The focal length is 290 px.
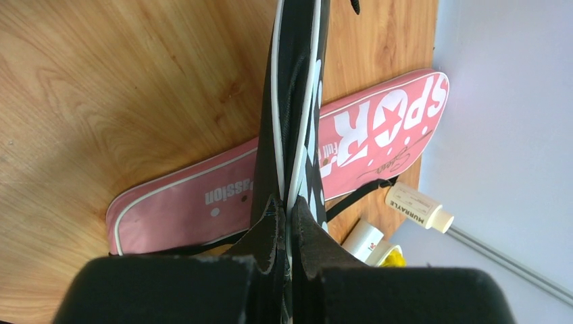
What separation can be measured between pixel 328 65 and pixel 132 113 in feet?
0.810

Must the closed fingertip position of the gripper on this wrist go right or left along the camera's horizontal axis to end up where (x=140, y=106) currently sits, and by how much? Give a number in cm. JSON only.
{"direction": "left", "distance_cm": 12.8}

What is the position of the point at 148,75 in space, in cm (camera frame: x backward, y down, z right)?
(-24.2, -7.4, -11.9)

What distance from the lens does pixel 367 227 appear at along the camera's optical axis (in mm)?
659

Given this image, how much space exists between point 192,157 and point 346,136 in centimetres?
24.6

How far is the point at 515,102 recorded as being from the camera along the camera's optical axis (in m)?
0.555

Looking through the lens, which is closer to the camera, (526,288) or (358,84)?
(358,84)

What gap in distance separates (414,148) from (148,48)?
1.895 ft

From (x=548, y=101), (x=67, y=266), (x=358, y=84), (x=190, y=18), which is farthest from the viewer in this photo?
(x=548, y=101)

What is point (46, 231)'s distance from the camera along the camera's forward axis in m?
0.242

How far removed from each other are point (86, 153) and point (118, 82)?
0.210 ft

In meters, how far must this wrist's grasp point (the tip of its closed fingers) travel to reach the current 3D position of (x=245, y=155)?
0.187

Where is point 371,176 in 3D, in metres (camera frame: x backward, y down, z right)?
(-0.572, 0.023, 0.155)

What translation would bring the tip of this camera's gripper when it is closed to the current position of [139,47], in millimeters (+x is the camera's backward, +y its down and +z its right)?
(-79, -110, -119)

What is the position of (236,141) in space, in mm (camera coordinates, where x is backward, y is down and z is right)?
(-338, -27, -64)

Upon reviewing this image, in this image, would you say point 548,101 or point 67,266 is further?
point 548,101

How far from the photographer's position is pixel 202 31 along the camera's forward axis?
256 millimetres

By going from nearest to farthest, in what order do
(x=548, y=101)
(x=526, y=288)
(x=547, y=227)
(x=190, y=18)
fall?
(x=190, y=18)
(x=548, y=101)
(x=547, y=227)
(x=526, y=288)

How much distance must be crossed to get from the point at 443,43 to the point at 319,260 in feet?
2.103

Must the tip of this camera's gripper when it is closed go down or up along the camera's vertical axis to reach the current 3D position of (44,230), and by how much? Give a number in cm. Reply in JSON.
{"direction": "down", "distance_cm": 3.7}

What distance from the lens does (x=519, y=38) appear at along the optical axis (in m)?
0.480

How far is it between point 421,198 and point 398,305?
0.745 metres

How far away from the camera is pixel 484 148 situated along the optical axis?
674mm

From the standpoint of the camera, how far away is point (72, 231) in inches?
10.10

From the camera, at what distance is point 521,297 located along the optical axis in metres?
0.822

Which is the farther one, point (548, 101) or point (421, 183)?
point (421, 183)

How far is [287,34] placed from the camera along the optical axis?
13.5cm
